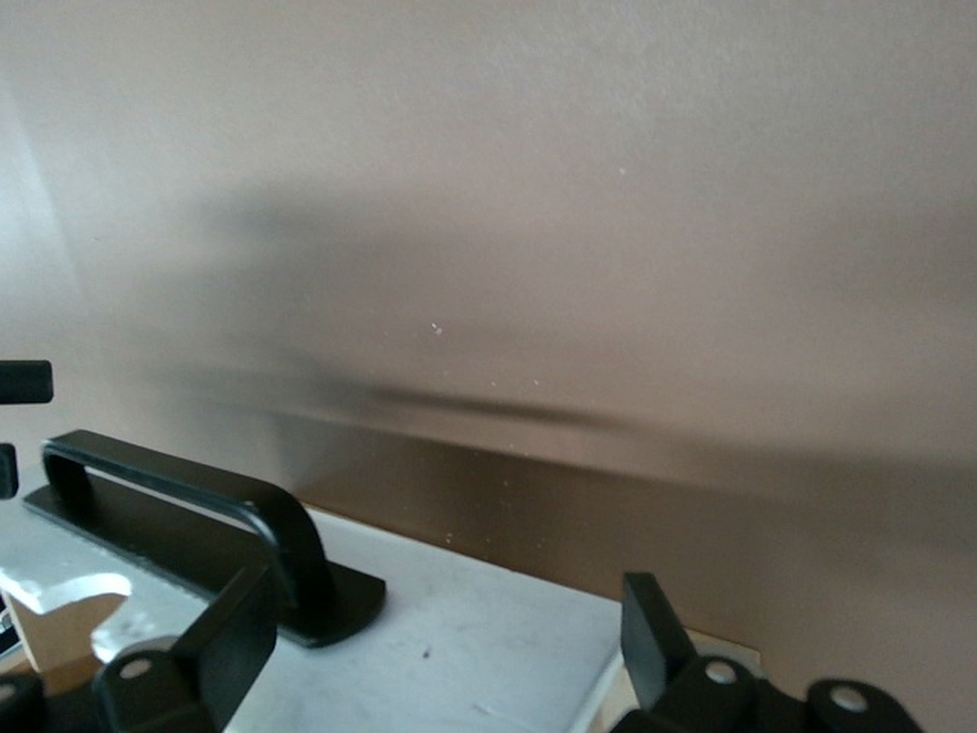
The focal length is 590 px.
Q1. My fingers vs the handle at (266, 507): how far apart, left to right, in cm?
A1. left: 5.4 centimetres

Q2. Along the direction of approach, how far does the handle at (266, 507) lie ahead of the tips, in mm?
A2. 8 millimetres

